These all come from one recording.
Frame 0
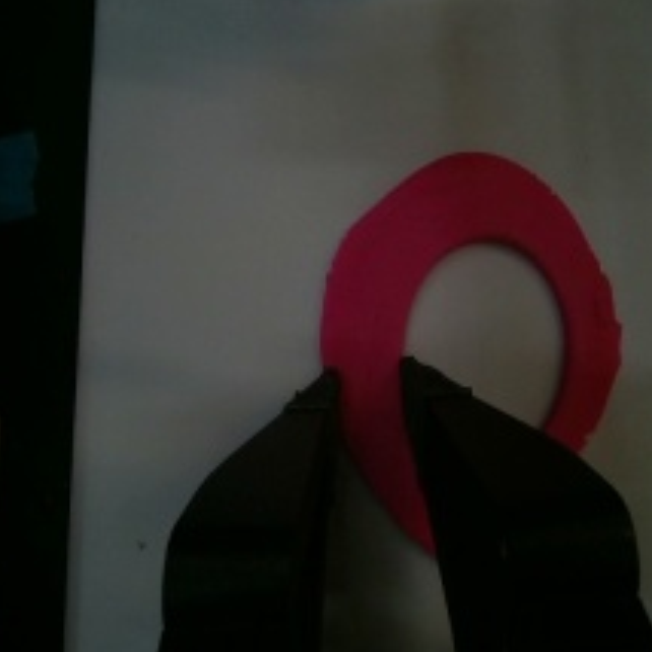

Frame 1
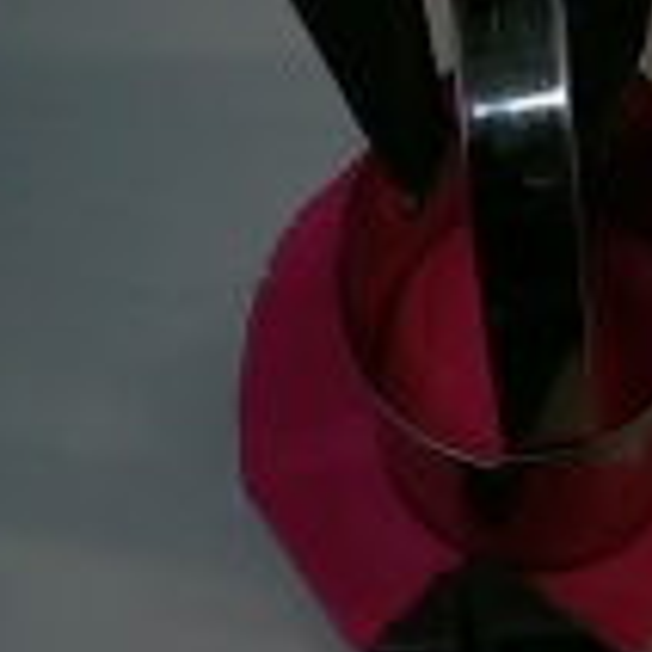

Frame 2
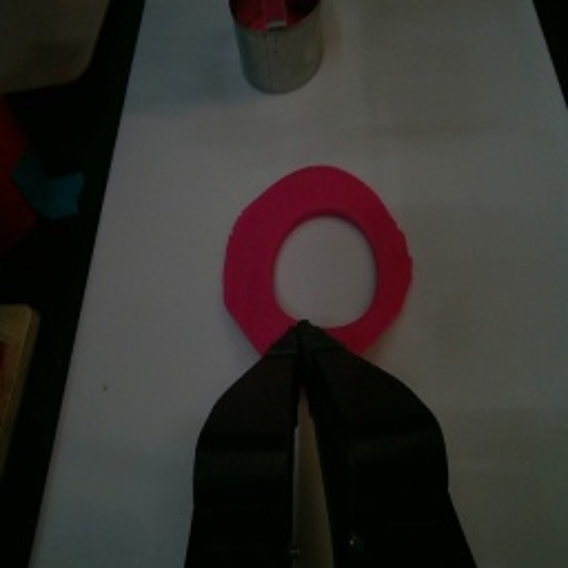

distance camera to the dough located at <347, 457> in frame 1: 15.0 centimetres
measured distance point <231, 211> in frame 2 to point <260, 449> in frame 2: 13.8 centimetres
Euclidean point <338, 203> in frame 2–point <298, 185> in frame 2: 2.3 centimetres
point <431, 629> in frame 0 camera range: 13.8 centimetres
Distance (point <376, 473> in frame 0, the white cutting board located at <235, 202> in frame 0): 7.9 centimetres
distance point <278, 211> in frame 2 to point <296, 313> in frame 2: 4.4 centimetres
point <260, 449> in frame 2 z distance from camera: 7.2 centimetres
